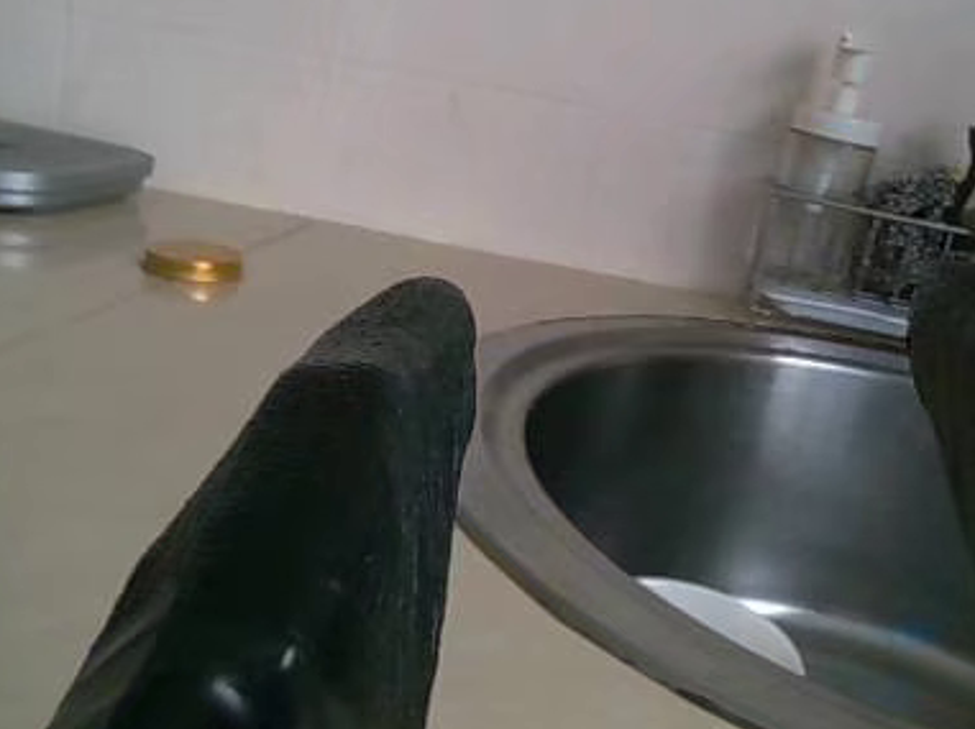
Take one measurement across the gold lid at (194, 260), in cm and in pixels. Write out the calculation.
Physical size ≈ 4.9 cm
Opposite edges: (142, 260), (241, 260)
Apparent size = 241 - 142 = 99 px
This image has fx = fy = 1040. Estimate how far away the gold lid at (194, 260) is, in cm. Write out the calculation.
Distance from the camera = focal length × physical size / apparent size = 1040 × 4.9 / 99 = 51.5 cm
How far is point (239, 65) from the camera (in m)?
0.732
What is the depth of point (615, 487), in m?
0.551
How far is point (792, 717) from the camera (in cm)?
25.1
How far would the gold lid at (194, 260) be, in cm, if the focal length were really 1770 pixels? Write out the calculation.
Distance from the camera = focal length × physical size / apparent size = 1770 × 4.9 / 99 = 87.6 cm
